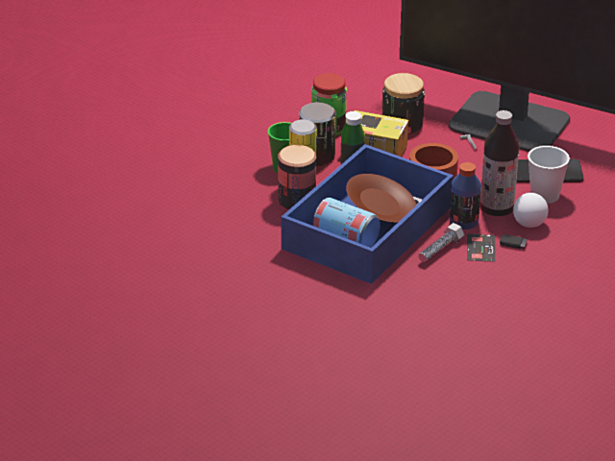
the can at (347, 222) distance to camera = 3.68 metres
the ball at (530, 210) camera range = 3.74 metres
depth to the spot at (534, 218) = 3.75 metres
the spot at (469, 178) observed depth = 3.73 metres
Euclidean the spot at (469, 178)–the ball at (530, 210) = 0.13 metres
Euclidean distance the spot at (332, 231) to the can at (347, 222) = 0.04 metres
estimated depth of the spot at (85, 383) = 3.39 metres
